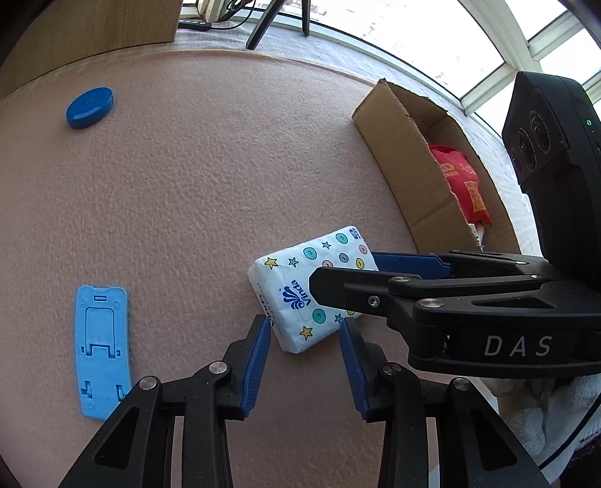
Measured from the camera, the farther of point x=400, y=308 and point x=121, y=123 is point x=121, y=123.
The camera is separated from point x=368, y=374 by 7 centimetres.
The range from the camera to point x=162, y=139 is 15 centimetres.
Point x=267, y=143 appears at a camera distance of 19 centimetres.
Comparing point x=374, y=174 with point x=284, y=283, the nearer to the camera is point x=284, y=283.
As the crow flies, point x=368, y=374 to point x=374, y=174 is 20 centimetres.
